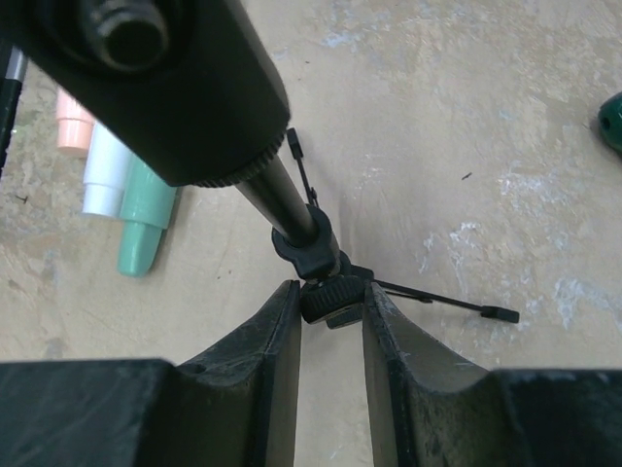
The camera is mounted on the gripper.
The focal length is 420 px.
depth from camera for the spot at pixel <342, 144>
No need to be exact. I'd estimate 31 cm.
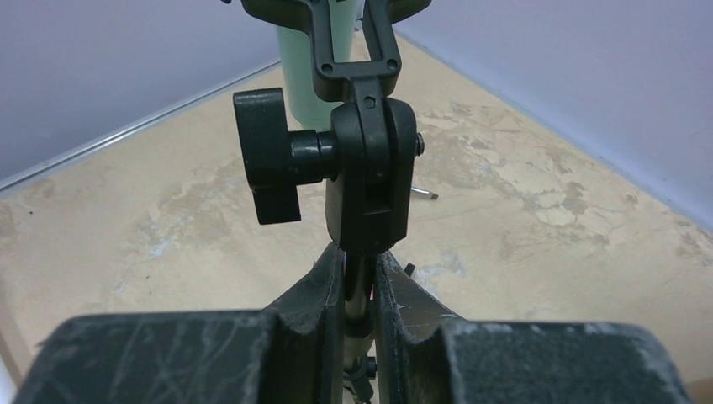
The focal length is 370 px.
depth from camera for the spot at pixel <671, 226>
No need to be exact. I'd estimate 40 cm.
